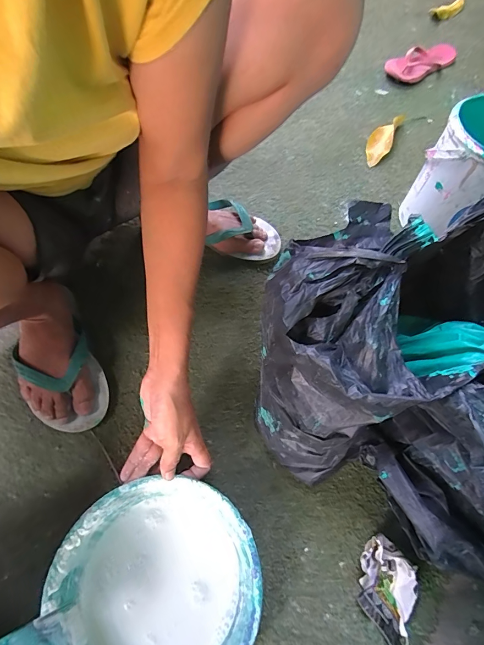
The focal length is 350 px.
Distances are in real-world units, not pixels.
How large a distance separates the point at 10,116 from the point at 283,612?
501 mm

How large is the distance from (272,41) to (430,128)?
0.721m

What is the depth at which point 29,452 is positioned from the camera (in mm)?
445

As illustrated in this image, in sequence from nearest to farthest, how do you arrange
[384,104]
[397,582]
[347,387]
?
1. [347,387]
2. [397,582]
3. [384,104]

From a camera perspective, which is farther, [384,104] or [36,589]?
[384,104]

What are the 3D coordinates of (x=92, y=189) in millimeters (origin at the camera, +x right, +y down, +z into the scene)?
(-173, -154, 398)

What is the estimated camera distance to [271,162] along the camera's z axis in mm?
744

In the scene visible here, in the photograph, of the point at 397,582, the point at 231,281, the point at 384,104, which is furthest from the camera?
the point at 384,104

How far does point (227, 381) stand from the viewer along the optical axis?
1.644ft

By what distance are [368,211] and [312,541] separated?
1.270ft

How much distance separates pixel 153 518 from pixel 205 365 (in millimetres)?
207

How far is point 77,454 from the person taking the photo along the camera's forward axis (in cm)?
45.0

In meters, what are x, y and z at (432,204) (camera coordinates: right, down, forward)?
(0.322, -0.200, 0.584)

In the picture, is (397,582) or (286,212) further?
(286,212)

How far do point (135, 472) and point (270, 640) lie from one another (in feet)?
0.762

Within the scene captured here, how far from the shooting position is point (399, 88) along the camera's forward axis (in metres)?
0.877

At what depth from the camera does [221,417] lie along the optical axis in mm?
479

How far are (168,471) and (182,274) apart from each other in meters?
0.211

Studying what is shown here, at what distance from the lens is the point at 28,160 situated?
233 mm

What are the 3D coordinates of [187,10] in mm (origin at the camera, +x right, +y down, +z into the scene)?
(-32, -187, 206)

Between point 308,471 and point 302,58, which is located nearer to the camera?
point 302,58

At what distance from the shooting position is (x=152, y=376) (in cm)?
36.0

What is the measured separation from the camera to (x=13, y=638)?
0.275m
